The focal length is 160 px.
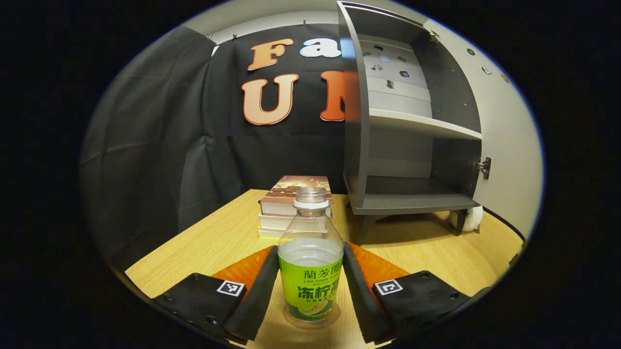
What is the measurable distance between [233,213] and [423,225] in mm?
647

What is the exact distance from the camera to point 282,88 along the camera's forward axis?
0.67m

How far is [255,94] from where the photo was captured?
703 mm

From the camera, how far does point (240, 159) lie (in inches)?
32.32

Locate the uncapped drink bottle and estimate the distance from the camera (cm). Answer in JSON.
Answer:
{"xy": [310, 271], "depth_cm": 10.1}

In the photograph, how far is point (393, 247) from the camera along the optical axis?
307mm

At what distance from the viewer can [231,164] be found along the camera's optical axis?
85.5cm

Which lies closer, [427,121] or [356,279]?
[356,279]

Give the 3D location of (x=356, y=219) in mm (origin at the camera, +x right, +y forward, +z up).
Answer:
(146, 454, -153)

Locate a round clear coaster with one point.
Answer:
(333, 317)

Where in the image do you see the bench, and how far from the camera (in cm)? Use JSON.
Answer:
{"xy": [218, 242], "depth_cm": 31.9}

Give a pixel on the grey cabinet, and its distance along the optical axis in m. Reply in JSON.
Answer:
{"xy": [412, 145], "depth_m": 0.452}

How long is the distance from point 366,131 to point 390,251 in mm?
313

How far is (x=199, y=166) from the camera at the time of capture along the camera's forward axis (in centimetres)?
71.2

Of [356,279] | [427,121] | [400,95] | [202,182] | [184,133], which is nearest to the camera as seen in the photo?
[356,279]

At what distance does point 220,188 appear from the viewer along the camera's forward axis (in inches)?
33.70

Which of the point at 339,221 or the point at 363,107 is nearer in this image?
the point at 363,107

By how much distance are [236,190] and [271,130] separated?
1.601ft

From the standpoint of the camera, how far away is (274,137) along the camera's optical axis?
761mm

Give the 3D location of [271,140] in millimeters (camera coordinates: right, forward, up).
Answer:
(-198, 768, 213)

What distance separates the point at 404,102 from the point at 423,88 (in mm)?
157
